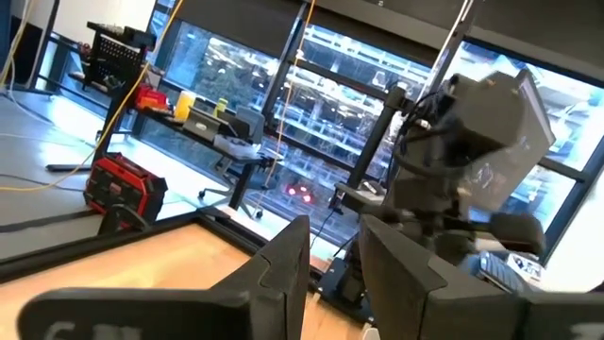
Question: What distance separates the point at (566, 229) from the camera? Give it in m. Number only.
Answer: 2.743

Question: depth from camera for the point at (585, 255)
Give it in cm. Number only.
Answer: 258.7

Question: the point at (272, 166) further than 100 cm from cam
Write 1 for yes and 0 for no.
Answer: 1

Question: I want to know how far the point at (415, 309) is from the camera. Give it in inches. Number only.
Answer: 2.5

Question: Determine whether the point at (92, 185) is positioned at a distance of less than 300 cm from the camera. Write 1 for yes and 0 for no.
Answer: 1

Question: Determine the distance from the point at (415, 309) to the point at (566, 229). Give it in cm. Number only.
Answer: 360.1

